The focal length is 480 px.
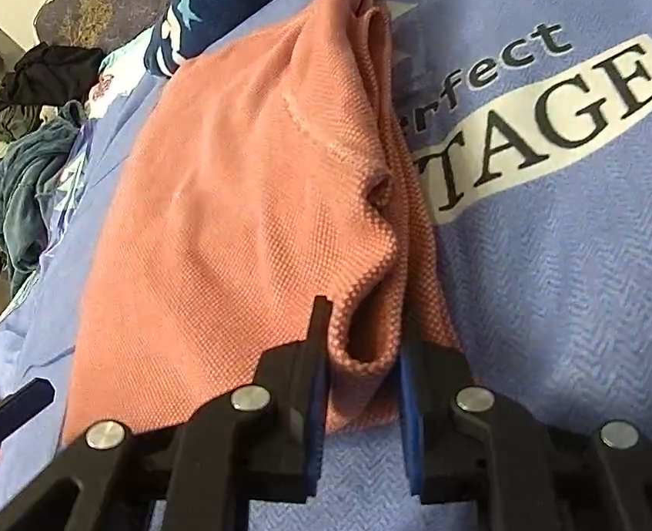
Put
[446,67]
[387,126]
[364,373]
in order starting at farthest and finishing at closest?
[446,67], [387,126], [364,373]

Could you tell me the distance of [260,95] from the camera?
0.229 metres

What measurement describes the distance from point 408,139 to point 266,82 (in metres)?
0.097

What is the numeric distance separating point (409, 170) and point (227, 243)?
75mm

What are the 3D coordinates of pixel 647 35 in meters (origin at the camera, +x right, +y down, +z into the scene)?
(0.108, -0.073, 0.117)

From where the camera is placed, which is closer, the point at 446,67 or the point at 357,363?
the point at 357,363

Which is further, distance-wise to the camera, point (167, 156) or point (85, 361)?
point (167, 156)

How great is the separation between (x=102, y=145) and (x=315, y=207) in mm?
944

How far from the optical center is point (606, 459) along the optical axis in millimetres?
65

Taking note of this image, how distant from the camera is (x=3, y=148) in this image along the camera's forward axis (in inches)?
48.87

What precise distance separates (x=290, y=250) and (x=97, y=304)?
4.93 inches

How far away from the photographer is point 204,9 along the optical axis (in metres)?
0.454

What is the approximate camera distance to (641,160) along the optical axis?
0.105 metres

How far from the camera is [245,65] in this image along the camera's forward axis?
0.263m

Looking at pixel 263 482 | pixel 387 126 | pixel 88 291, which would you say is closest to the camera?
pixel 263 482

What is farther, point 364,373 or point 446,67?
point 446,67

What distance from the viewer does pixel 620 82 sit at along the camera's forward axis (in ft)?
0.390

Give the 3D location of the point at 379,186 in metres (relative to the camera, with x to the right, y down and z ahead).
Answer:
(0.015, -0.022, 0.134)

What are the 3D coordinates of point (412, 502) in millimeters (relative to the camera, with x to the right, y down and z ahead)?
(20, 60, 108)

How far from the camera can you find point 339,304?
0.117 m

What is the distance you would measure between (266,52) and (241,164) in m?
0.094

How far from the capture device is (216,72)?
279 millimetres

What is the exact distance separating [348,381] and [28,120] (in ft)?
4.991
